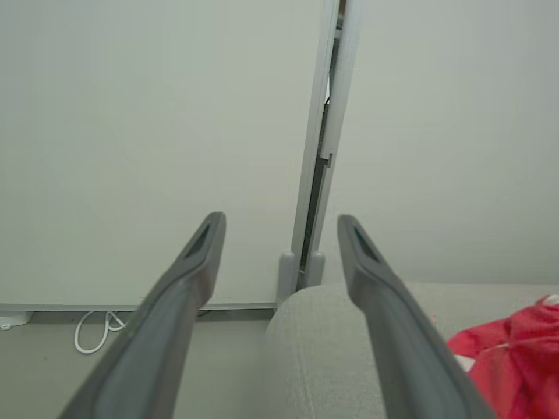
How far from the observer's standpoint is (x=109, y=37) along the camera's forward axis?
0.502 m

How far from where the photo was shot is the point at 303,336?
356 millimetres

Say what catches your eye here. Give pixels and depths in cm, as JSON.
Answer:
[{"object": "seat", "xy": [322, 350], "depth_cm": 32.8}, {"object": "red shorts", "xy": [542, 361], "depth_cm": 19.2}]

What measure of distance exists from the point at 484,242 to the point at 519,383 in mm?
719

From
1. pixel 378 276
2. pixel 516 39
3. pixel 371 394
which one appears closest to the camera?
pixel 378 276

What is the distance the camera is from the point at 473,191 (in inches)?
28.35

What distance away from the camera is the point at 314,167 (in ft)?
2.148

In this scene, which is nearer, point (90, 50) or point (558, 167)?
point (90, 50)

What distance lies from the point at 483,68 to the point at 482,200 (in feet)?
1.086

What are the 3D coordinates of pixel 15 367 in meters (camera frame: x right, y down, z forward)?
(-0.591, 0.354, 0.614)

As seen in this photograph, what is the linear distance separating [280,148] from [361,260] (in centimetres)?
56.1

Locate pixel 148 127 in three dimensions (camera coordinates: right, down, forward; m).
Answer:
(-0.263, -0.165, 0.570)

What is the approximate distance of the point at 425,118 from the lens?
629mm

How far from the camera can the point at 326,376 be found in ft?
0.969

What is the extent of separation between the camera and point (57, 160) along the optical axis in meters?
0.570

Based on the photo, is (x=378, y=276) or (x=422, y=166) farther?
(x=422, y=166)

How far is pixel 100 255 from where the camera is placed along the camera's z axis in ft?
2.172

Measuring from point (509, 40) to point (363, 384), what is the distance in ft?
2.447
